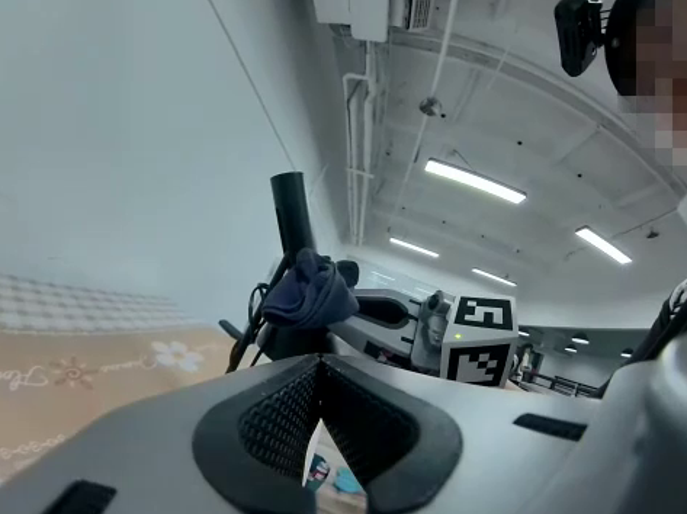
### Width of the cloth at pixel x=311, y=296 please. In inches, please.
2.9 inches

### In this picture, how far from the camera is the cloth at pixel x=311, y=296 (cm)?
21.3 centimetres

